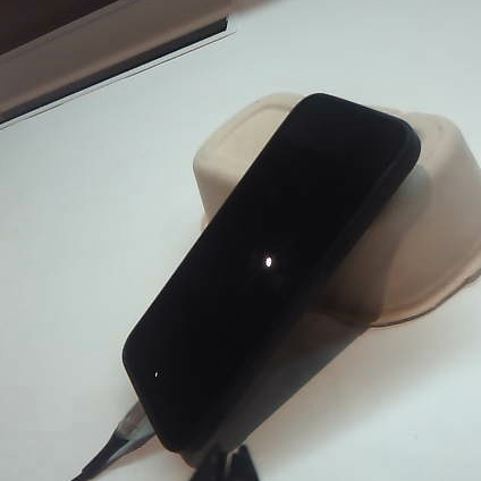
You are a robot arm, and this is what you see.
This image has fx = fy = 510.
- Please report the distance between the lens and the black phone. (Unit: inches)
= 8.5
- How much does the black phone measure along its longest side? (Unit: inches)
= 6.3
